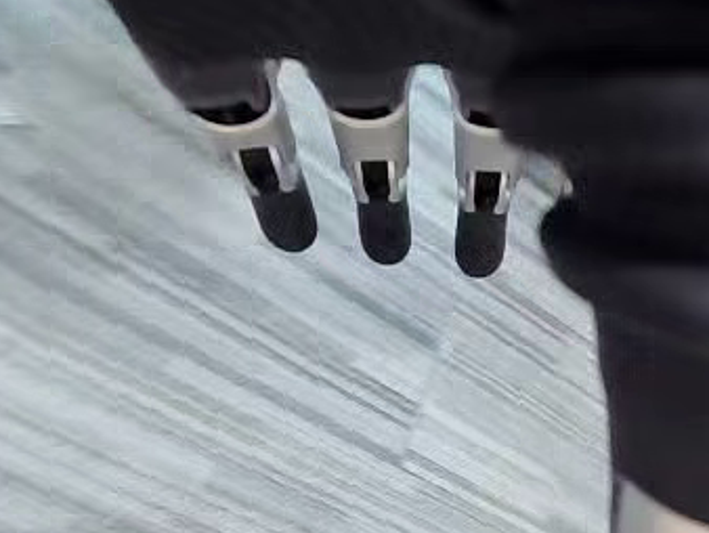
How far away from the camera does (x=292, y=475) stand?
66.8cm

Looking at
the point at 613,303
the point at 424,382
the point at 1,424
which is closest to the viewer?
the point at 613,303

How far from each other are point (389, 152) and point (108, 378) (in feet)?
1.91

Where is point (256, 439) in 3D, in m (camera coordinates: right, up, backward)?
(-0.104, -0.185, -0.675)

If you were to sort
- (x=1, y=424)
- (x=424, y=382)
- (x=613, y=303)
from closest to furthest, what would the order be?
(x=613, y=303)
(x=1, y=424)
(x=424, y=382)

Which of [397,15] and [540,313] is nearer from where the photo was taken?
[397,15]

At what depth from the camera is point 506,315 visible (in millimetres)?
946

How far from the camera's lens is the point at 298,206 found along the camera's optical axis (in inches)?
6.49

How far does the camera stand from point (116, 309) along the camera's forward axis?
0.69m

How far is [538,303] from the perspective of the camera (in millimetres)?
998

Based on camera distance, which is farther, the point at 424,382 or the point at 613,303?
the point at 424,382

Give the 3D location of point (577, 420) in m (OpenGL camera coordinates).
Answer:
(0.336, -0.232, -0.895)

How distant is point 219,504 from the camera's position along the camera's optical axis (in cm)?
62.0

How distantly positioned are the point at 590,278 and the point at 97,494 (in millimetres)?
611

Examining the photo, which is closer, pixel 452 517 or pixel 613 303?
pixel 613 303

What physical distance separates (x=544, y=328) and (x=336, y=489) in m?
0.46

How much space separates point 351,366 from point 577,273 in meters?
0.72

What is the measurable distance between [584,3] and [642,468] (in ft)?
0.18

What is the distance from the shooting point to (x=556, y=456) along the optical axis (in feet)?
2.76

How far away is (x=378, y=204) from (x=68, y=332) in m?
0.58

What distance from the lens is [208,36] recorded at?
8.0 cm

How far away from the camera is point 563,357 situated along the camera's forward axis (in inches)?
37.63

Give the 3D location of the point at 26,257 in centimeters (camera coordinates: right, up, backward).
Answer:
(-31.1, 0.3, -68.3)
